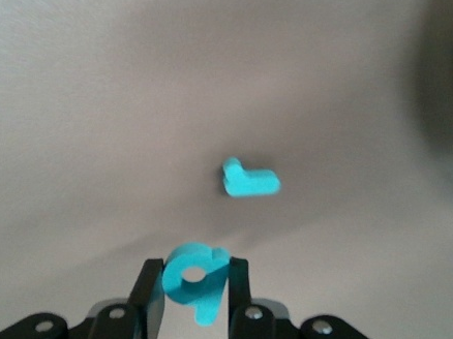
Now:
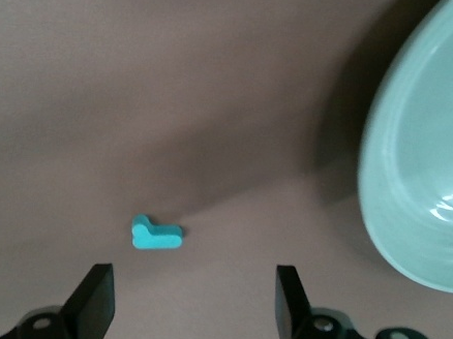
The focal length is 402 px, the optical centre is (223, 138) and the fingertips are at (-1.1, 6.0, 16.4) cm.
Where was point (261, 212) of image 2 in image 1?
[359, 146]
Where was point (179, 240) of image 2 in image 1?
[276, 183]
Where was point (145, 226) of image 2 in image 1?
[239, 168]
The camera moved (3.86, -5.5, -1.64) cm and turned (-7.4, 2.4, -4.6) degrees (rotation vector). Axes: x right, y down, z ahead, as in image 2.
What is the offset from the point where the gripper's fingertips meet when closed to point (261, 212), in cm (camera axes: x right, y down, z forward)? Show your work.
Match in image 1: (359, 146)
Lens distortion: small
Corrected for the turn = (359, 146) rotated by (7.4, -2.4, 4.6) degrees = (342, 104)
Parallax in y = 104 - 212 = -108 px
Pixels from centre = 104 - 138 = -34 px
Depth = (focal length · move down - pixels from centre · move ahead) / parallax = (402 · (-5.5) - (-34) · (-1.64)) / (-108) = (-2211 - 55.76) / (-108) = -2266.76 / (-108) = 21.0 cm
Right of the camera = (x - centre x) · depth / focal length = (261 - 223) · 21.0 / 402 = 2.0 cm
Down from the camera = (y - centre y) · depth / focal length = (212 - 138) · 21.0 / 402 = 3.9 cm
Offset = (right, down, depth) - fingertips = (2.0, 3.9, 21.0) - (-1.1, 6.0, 16.4) = (3.1, -2.1, 4.6) cm
Would the fingertips close on that exact spot? no
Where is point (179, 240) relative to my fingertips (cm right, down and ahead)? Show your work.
Match in image 1: (276, 183)
Lens distortion: small
Corrected for the turn = (276, 183) rotated by (7.4, -2.4, 4.6) degrees = (257, 134)
Parallax in y = 134 - 240 = -106 px
Pixels from centre = 134 - 138 = -4 px
Depth = (focal length · move down - pixels from centre · move ahead) / parallax = (402 · (-5.5) - (-4) · (-1.64)) / (-106) = (-2211 - 6.56) / (-106) = -2217.56 / (-106) = 20.9 cm
Right of the camera = (x - centre x) · depth / focal length = (179 - 223) · 20.9 / 402 = -2.3 cm
Down from the camera = (y - centre y) · depth / focal length = (240 - 138) · 20.9 / 402 = 5.3 cm
Offset = (right, down, depth) - fingertips = (-2.3, 5.3, 20.9) - (-1.1, 6.0, 16.4) = (-1.2, -0.7, 4.5) cm
Would the fingertips close on that exact spot? no
